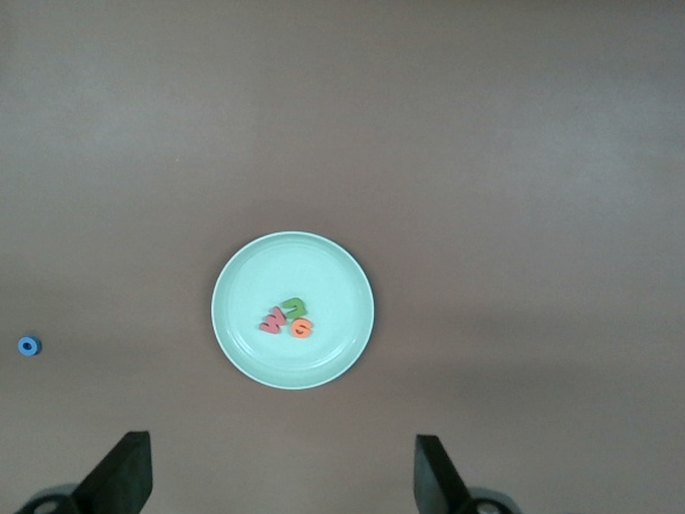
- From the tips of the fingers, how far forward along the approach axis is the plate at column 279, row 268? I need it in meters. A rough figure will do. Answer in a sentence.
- Projected onto the approach axis, the distance from the fingertips to the plate at column 279, row 268 comes to 0.40 meters.
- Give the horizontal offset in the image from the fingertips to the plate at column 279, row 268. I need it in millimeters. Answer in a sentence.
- The lateral shift required before the jaws line up with the plate at column 279, row 268 is 31 millimeters to the left.
